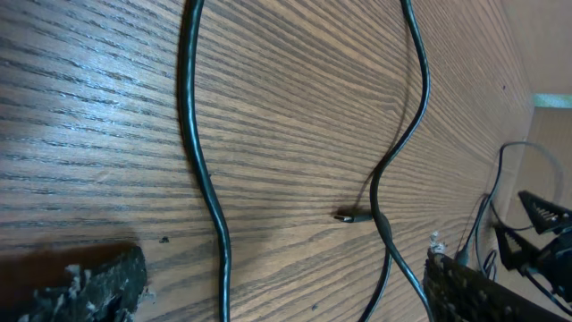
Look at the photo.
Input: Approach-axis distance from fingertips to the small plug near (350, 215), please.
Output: Still 0.080 m.
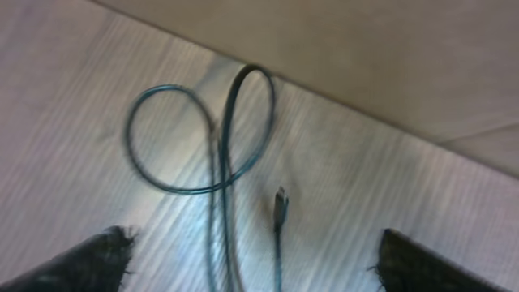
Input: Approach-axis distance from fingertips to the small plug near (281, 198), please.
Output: Still 0.114 m.
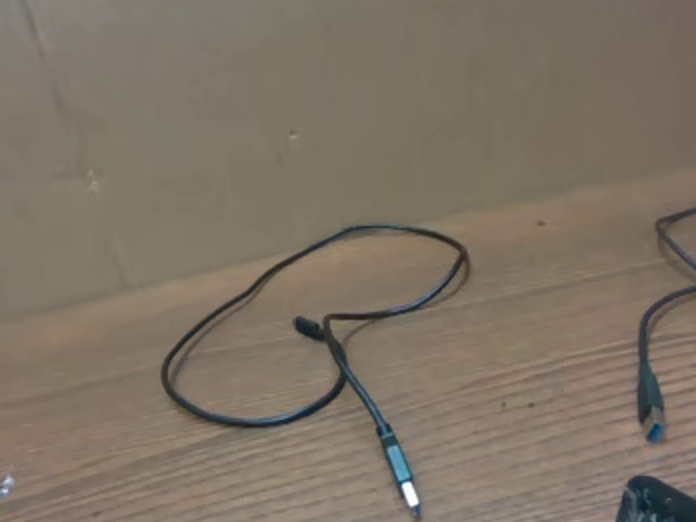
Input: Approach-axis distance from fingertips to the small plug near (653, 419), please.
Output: Still 0.201 m.
